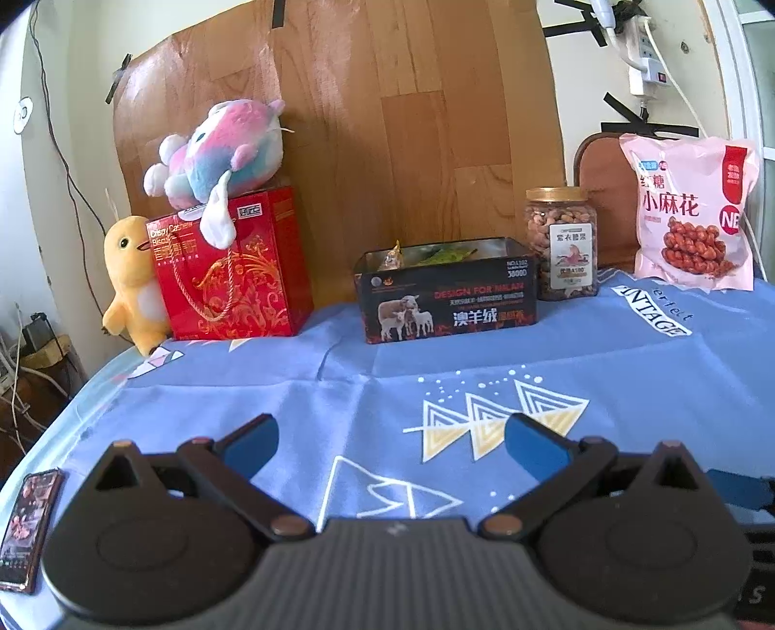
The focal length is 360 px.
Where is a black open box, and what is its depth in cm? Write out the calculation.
Pixel: (448, 298)
Edge pixels: (357, 299), (536, 278)
Span in pixels = √((536 - 357)² + (299 - 278)²) = 180 px
Real span ≈ 19.7 cm
Depth = focal length × real span / span in pixels = 360 × 19.7 / 180 = 39.4 cm
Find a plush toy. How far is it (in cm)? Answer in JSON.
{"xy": [218, 150], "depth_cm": 34.5}
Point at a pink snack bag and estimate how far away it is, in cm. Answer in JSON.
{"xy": [693, 213], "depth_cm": 35.4}
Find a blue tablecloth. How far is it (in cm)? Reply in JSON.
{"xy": [630, 378], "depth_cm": 26.4}
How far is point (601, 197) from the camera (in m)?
0.461
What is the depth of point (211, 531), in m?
0.053
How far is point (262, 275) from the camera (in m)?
0.428
